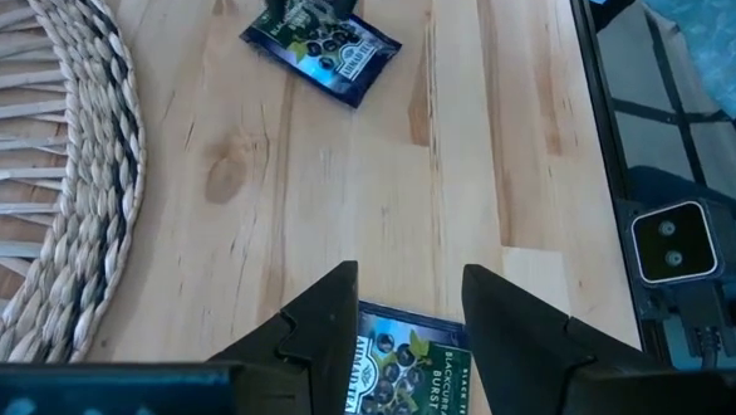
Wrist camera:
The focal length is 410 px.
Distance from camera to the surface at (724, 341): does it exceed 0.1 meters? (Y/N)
Y
